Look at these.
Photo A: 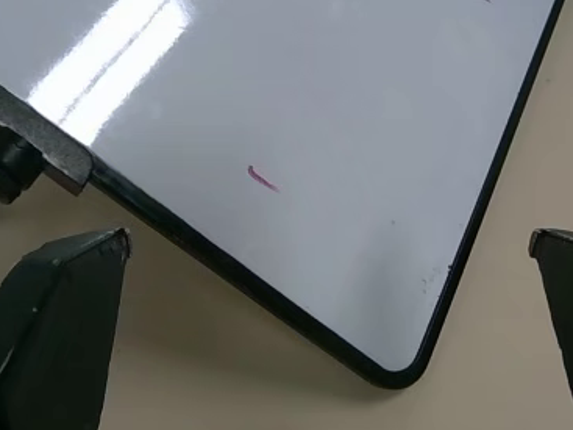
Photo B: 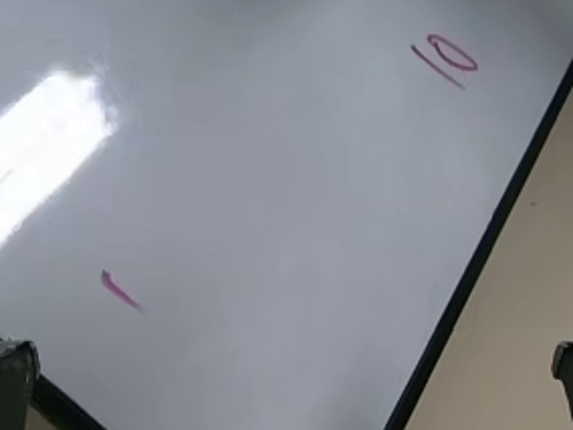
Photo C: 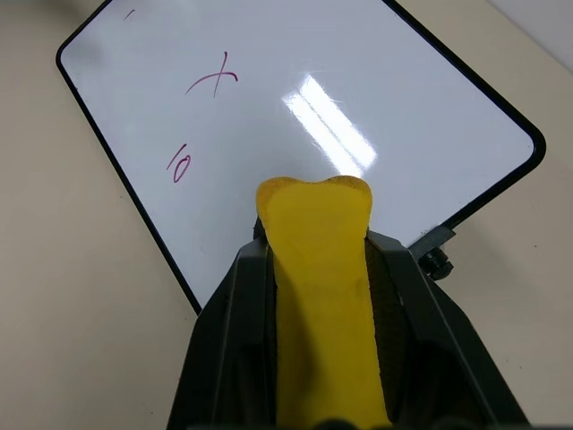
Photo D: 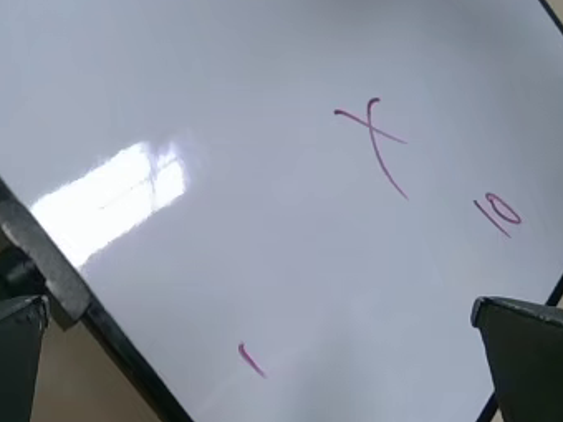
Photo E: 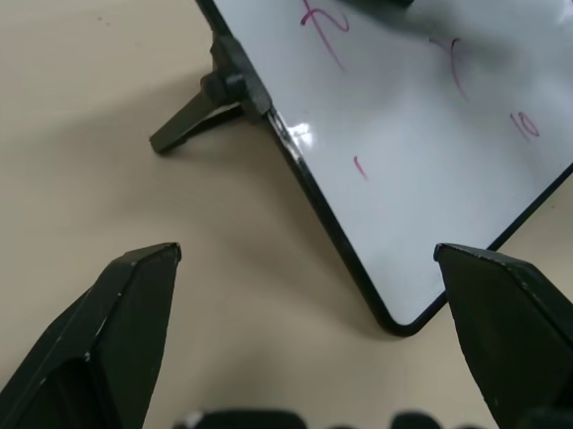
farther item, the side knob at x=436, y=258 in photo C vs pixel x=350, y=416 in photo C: side knob at x=436, y=258 in photo C
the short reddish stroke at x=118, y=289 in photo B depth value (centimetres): 15.3
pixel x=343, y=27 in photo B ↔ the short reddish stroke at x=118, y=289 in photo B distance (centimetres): 10.1
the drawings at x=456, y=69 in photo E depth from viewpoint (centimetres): 21.0
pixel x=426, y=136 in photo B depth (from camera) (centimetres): 21.8
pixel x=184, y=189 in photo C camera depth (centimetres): 22.4
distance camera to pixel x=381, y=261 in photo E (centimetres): 15.7
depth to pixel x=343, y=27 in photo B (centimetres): 21.6
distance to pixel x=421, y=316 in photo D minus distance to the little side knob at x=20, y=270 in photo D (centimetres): 7.1
